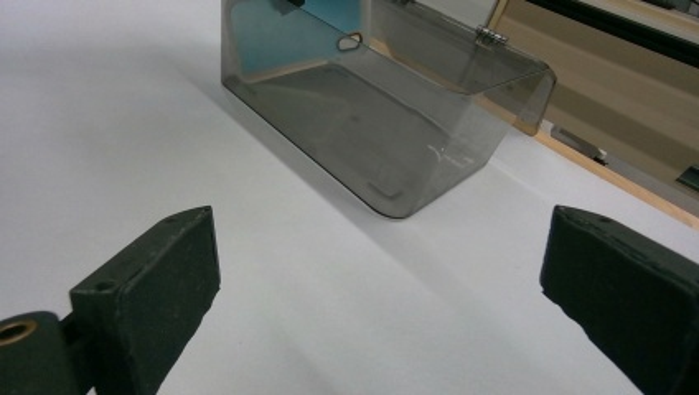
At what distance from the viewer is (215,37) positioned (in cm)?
40.8

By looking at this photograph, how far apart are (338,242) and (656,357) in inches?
6.73

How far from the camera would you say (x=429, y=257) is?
232mm

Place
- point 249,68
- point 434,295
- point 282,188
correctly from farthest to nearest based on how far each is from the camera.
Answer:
point 249,68 > point 282,188 > point 434,295

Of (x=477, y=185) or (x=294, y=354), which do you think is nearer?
(x=294, y=354)

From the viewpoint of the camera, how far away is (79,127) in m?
0.24

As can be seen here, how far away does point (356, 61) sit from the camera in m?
0.21

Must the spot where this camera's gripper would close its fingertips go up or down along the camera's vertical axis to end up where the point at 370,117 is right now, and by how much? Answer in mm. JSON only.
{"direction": "up", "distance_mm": 56}

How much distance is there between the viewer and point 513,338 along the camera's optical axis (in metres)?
0.20

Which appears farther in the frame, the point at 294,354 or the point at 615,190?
the point at 615,190

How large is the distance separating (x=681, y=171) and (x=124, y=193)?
4.951ft

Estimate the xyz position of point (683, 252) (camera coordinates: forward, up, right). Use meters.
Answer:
(0.311, -0.049, 0.292)

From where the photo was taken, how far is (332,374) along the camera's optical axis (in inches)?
6.34

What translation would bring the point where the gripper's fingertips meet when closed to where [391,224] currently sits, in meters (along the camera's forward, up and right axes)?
(0.133, -0.012, 0.020)

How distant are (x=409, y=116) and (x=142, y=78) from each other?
24.2 cm

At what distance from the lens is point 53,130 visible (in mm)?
233

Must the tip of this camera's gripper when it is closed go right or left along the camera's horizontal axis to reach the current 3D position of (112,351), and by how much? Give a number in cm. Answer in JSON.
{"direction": "left", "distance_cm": 4.7}

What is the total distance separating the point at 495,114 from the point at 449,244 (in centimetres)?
9.5

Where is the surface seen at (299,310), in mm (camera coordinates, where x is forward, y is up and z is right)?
(181, -57, -25)

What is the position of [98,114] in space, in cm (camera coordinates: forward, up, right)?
(25.6, 6.0, -18.0)

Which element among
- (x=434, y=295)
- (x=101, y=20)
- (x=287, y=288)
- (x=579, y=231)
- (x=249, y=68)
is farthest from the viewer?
(x=101, y=20)

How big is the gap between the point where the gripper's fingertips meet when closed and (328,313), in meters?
0.09

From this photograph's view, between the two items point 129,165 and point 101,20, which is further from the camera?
point 101,20

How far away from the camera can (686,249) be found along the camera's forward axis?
31.5cm

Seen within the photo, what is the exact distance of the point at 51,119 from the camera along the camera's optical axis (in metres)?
0.24

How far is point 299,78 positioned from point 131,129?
0.12 metres

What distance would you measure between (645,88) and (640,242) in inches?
55.41
